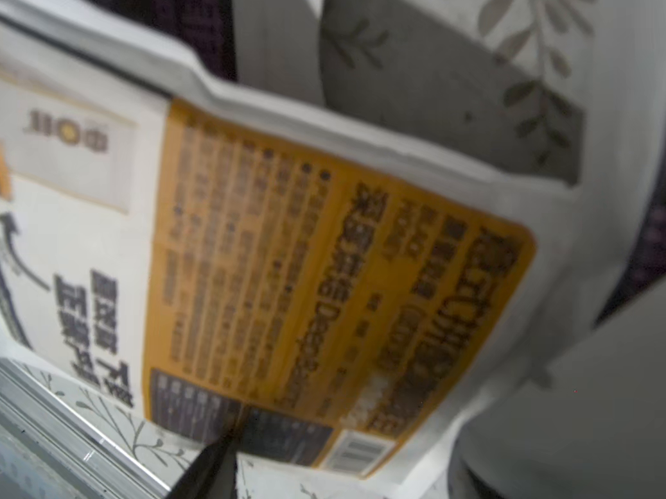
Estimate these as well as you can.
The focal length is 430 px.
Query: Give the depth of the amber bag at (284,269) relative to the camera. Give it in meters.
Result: Roughly 0.068 meters from the viewpoint.
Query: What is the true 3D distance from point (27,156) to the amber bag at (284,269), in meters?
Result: Looks like 0.041 meters.
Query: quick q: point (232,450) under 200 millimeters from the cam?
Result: yes
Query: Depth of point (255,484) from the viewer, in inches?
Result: It's 6.2 inches away.
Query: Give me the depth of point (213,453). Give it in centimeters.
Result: It's roughly 8.7 centimeters from the lens.
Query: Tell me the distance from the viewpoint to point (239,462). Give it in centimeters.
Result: Maybe 15.5 centimeters.
